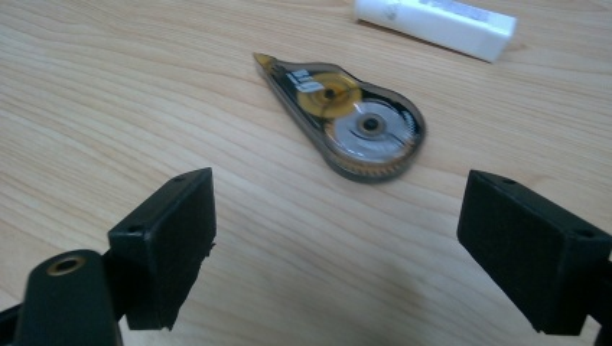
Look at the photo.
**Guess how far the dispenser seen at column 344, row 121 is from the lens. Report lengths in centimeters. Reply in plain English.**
14.4 centimeters.

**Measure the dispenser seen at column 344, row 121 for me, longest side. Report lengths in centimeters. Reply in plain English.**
Approximately 8.3 centimeters.

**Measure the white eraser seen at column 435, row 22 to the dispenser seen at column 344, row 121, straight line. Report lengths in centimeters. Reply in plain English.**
Roughly 9.3 centimeters.

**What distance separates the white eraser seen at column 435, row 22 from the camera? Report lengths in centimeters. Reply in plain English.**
Close to 18.0 centimeters.

